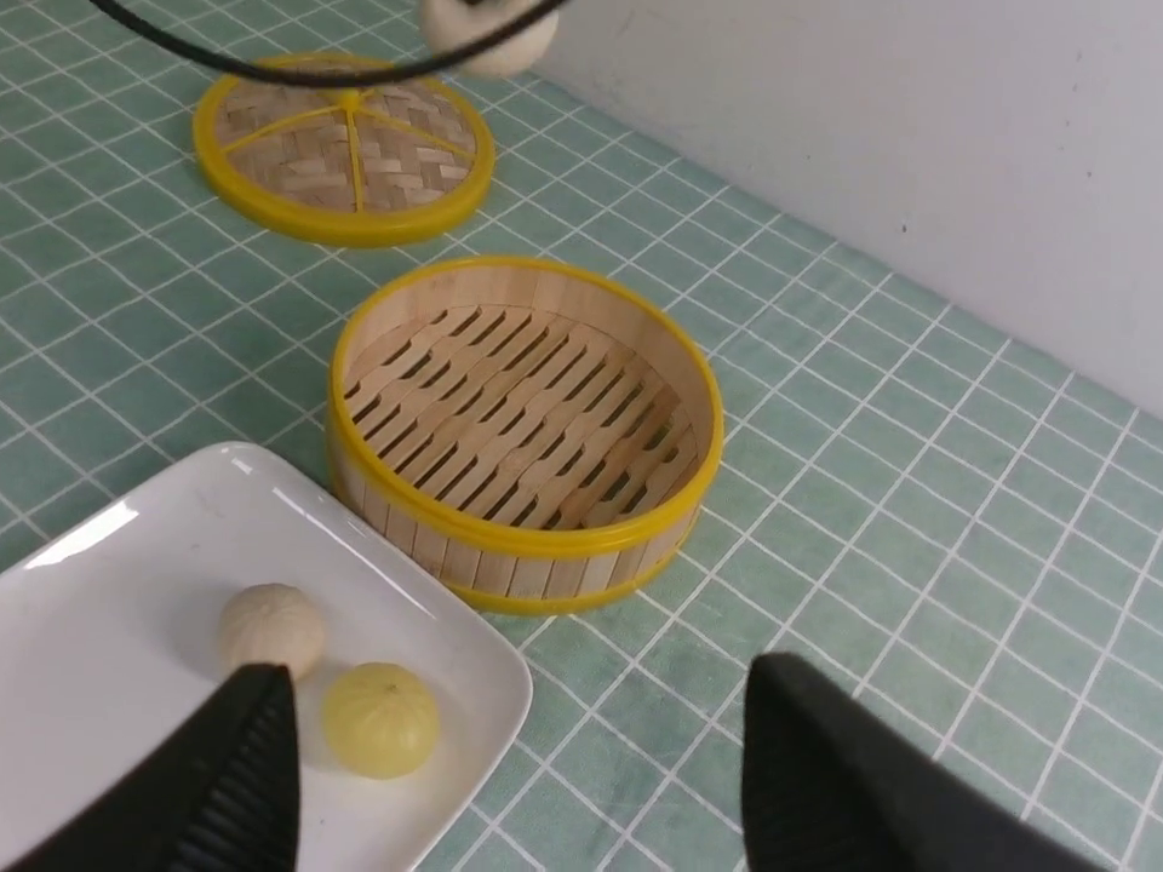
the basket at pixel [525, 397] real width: 0.228 meters.
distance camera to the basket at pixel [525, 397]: 0.666 meters.
